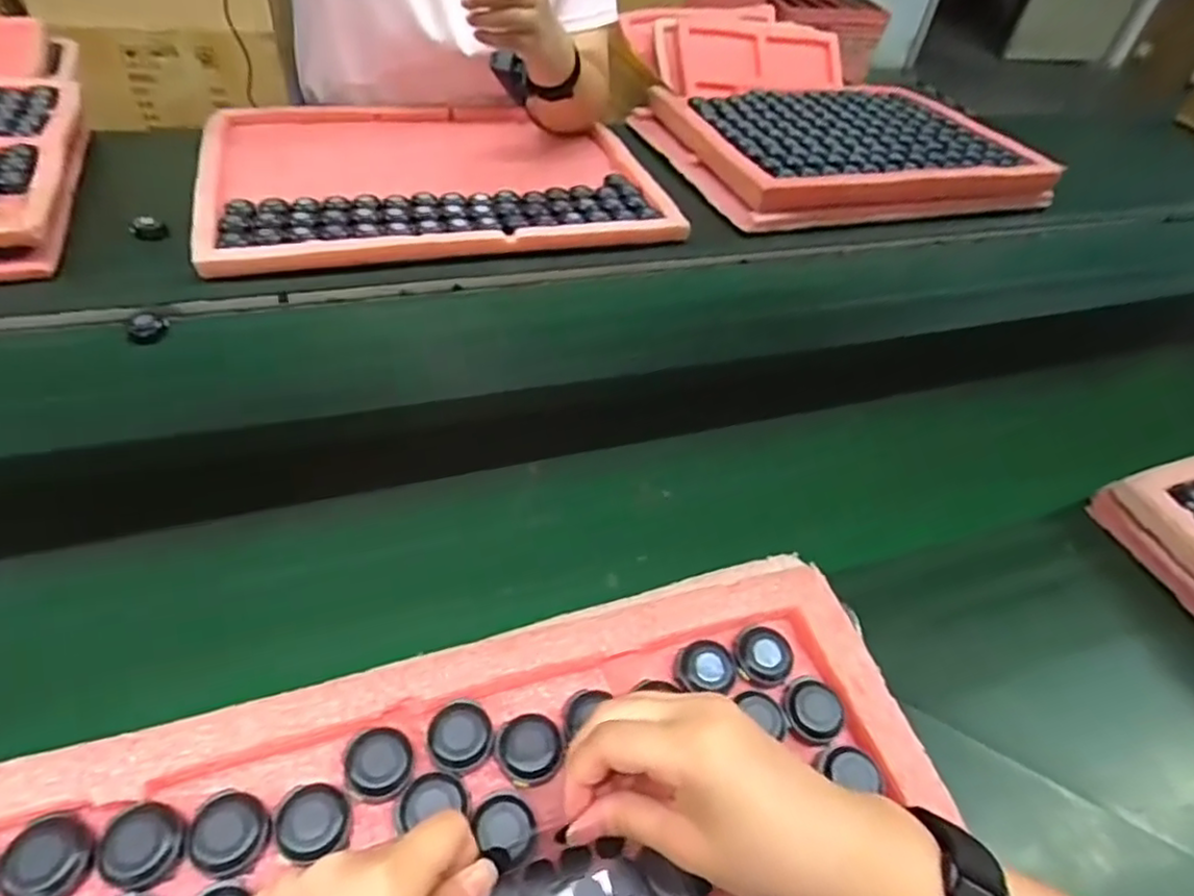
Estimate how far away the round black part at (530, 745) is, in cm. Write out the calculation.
Edges: (529, 714), (529, 784)
Actual size: about 3.2 cm
Apparent size = 784 - 714 = 70 px
Focal length: about 680 px
Depth = focal length * actual size / apparent size = 680 * 3.2 / 70 = 31.1 cm
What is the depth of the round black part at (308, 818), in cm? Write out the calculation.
Edges: (313, 784), (313, 861)
Actual size: about 3.2 cm
Apparent size = 861 - 784 = 77 px
Depth = focal length * actual size / apparent size = 680 * 3.2 / 77 = 28.3 cm
